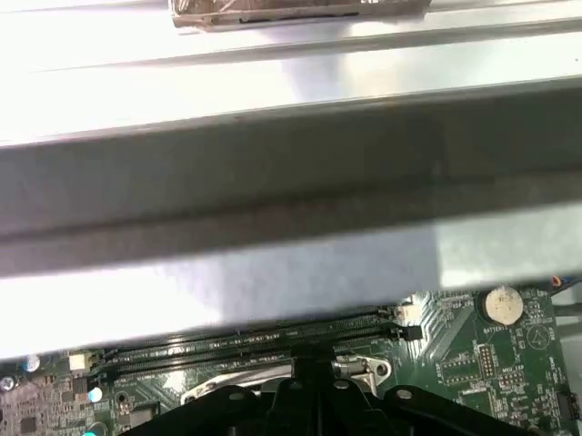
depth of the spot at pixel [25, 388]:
169 mm
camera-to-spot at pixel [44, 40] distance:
205 mm
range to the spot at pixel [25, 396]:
169 mm
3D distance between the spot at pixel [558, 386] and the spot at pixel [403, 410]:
114 mm
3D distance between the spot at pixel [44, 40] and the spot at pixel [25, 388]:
188 mm
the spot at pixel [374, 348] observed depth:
180 mm
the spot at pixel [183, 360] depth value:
174 mm
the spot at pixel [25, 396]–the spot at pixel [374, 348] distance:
170 mm
